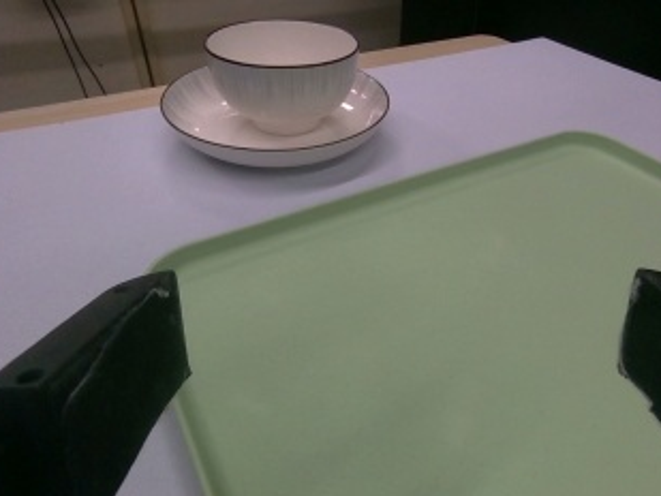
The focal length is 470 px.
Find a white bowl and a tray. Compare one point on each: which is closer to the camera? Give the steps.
White bowl: at (281, 48), depth ~ 39.3 cm
Tray: at (407, 385), depth ~ 21.2 cm
Depths: 21.2 < 39.3
Answer: tray
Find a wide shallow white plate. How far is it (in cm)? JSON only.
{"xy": [214, 129], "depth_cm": 38.0}
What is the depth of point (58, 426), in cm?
5.6
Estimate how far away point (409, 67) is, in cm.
51.9
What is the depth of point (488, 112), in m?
0.444
